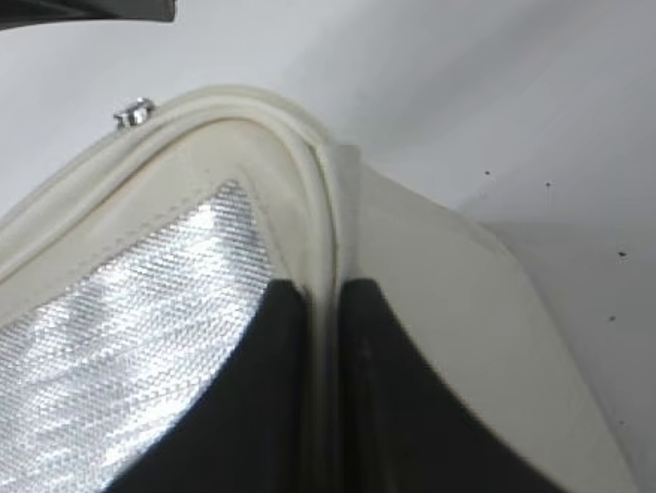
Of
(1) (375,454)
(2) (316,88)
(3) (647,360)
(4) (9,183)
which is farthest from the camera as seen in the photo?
(4) (9,183)

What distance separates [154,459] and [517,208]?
18.9 cm

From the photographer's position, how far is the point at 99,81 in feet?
1.23

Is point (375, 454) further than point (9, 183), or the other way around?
point (9, 183)

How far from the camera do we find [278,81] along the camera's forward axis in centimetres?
30.5

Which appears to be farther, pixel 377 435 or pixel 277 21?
pixel 277 21

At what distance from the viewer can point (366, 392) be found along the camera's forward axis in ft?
0.28

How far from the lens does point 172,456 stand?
0.07 meters

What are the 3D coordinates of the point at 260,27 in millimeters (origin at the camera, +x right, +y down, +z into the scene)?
(-29, -95, 313)

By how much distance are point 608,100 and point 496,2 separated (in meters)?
0.05

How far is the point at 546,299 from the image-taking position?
9.31 inches

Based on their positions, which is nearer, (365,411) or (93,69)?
(365,411)

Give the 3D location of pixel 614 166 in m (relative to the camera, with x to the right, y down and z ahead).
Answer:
(0.089, -0.025, 0.226)

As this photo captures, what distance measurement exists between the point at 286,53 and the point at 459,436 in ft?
0.82

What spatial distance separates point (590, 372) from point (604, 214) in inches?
1.91

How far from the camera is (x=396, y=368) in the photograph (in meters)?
0.09

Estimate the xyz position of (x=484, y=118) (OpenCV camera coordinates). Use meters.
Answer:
(0.054, -0.044, 0.251)

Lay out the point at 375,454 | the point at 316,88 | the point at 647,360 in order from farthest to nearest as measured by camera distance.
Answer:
the point at 316,88 → the point at 647,360 → the point at 375,454

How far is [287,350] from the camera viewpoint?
0.313 feet

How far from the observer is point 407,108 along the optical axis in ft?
0.88

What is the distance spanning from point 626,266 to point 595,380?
3.6 centimetres

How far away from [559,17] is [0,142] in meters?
0.33

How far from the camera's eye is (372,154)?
0.905 feet
